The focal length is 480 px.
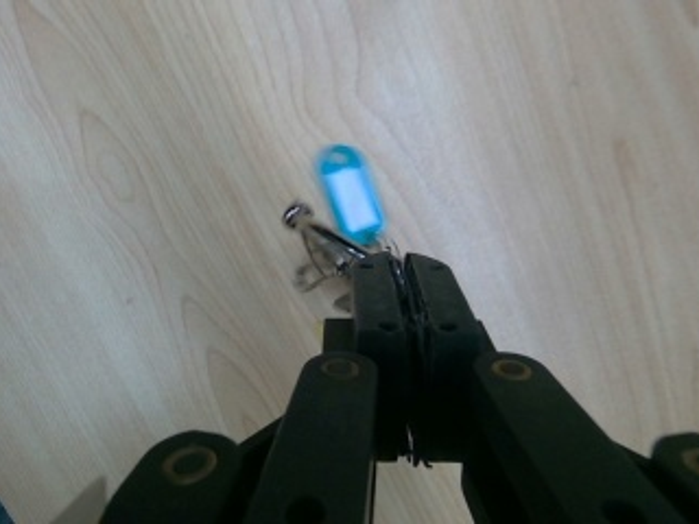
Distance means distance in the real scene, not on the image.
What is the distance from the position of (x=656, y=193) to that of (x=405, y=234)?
0.414ft

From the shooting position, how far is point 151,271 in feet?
0.740

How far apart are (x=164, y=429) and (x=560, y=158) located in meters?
0.235

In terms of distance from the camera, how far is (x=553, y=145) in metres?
0.226

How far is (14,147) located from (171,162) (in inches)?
2.79

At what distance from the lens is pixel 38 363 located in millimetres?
230

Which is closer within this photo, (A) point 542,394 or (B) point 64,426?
(A) point 542,394

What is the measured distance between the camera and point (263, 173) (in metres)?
0.222

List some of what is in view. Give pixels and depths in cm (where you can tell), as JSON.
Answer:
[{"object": "blue tag", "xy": [350, 201], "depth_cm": 22.5}, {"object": "key ring", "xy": [337, 249]}]

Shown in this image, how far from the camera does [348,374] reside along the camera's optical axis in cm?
7.2

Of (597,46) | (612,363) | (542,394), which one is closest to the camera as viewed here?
(542,394)

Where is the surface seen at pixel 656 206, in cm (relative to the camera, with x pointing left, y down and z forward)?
(-15.2, -2.8, 23.2)

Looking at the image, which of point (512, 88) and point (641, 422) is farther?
point (641, 422)

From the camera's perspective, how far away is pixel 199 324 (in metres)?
0.230

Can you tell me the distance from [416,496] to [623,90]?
0.229m

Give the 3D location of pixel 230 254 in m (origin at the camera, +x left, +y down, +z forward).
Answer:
(0.056, -0.004, 0.227)

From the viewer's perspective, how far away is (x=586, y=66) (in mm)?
221

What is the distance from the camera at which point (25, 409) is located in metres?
0.233
